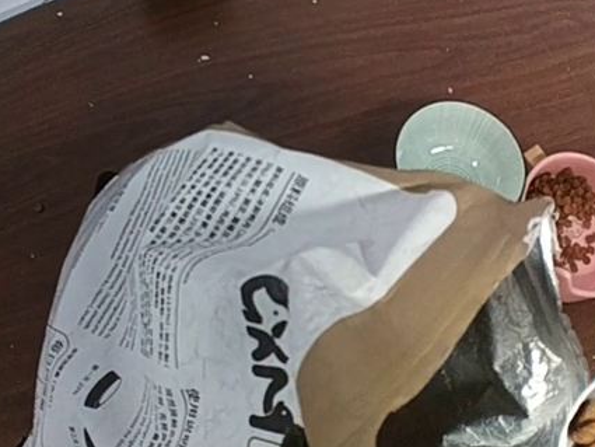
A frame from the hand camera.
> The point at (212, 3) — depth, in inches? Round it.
Maybe 19 in.
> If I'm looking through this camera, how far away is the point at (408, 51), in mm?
I'd say 461 mm.
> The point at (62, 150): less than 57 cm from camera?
Yep
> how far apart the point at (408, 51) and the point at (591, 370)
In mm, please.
About 364 mm apart.
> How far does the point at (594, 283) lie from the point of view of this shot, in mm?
The depth is 353 mm.
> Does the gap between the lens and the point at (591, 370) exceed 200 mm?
Yep
